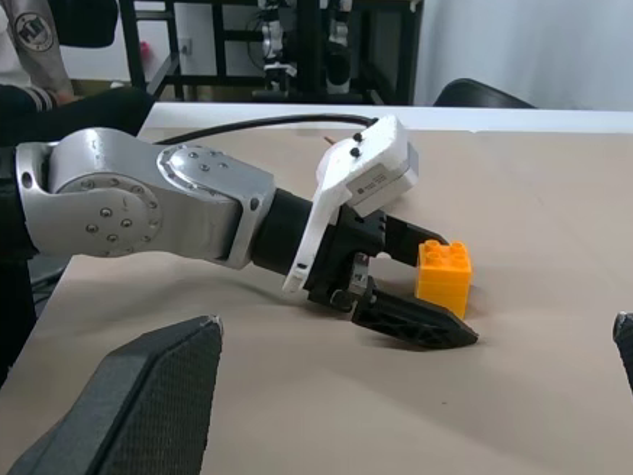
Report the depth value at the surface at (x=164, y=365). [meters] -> 0.077 meters, roughly.
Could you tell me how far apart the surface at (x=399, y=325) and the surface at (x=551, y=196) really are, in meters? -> It comes to 0.304 meters.
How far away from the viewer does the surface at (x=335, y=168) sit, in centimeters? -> Roughly 31.0 centimeters from the viewpoint.
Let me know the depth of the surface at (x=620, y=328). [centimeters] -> That's 9.6 centimeters.
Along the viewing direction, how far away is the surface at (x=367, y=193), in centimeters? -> That's 30.7 centimeters.
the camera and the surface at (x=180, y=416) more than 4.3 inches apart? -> no
